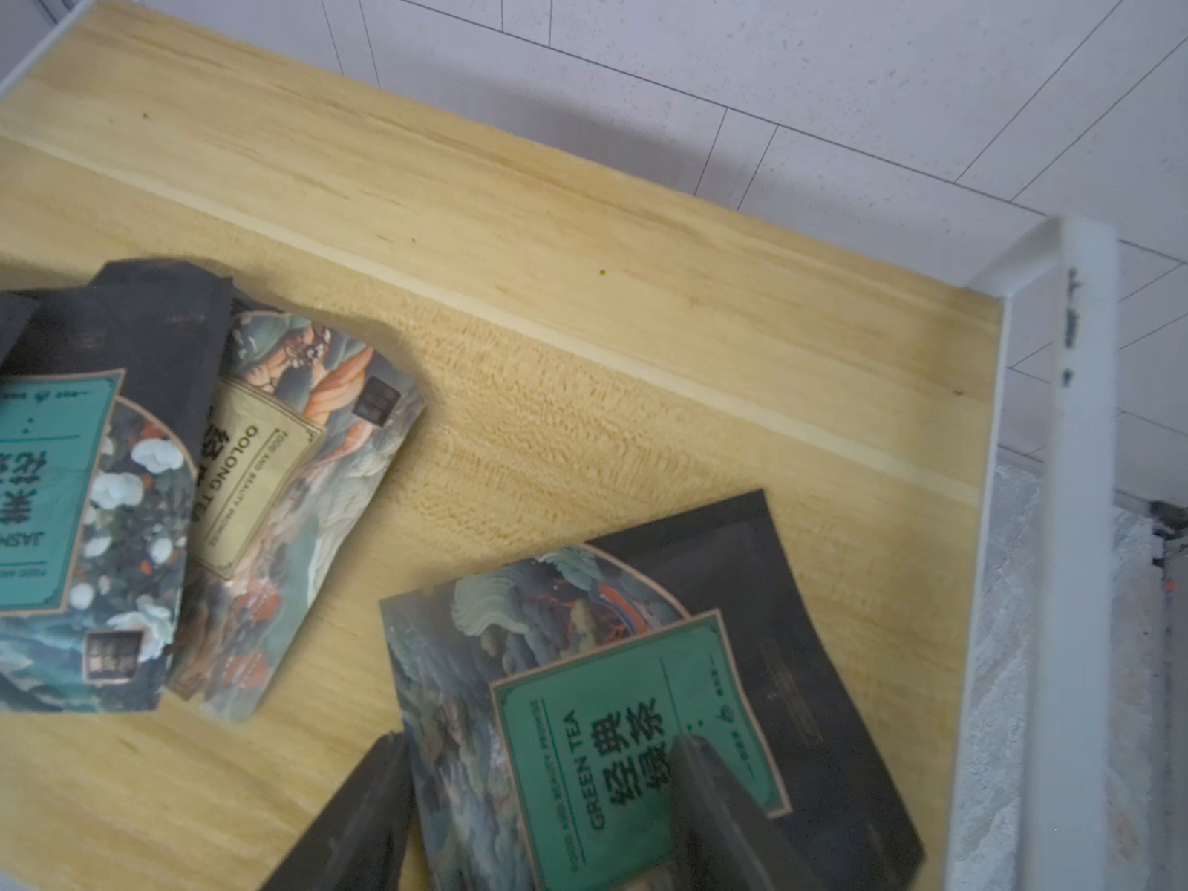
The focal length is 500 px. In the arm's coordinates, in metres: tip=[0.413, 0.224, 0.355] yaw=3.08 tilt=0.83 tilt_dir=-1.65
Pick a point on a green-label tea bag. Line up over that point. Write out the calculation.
Green-label tea bag: at (620, 694)
Where the gripper would land: (542, 758)
Offset right in the picture ~ 0.015 m
Offset up in the picture ~ 0.011 m
Picture right, in the arm's axes = (cos(yaw), sin(yaw)) = (cos(3.08), sin(3.08)) = (-0.998, 0.062)
Picture up, in the arm's axes = (-sin(yaw), cos(yaw)) = (-0.062, -0.998)
Move = offset right * picture right + offset up * picture up = 0.015 * (-0.998, 0.062) + 0.011 * (-0.062, -0.998) = (-0.016, -0.010) m
Target = tip + move = (0.413, 0.224) + (-0.016, -0.010) = (0.397, 0.214) m
Length of the move = sqrt((-0.016)**2 + (-0.010)**2) = 0.019 m
Lined up to begin with (within 0.02 m)? 0.019 < 0.02, so yes
